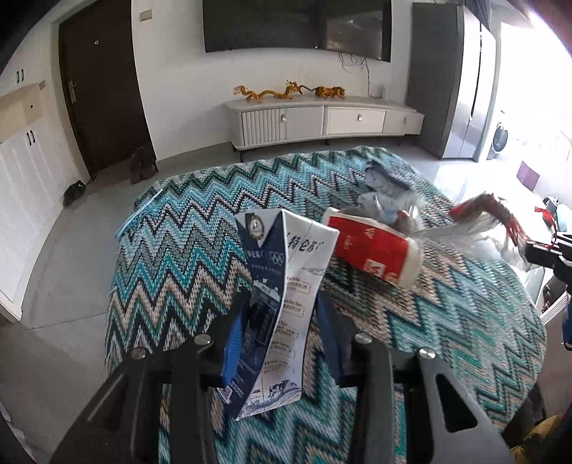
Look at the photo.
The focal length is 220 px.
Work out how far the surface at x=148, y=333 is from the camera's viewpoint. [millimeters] 170mm
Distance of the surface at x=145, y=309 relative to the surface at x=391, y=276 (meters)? 0.253m
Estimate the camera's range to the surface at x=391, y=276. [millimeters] 196mm
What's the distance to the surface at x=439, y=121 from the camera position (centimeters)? 143.7cm
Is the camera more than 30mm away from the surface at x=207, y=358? yes
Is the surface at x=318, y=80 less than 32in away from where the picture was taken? no
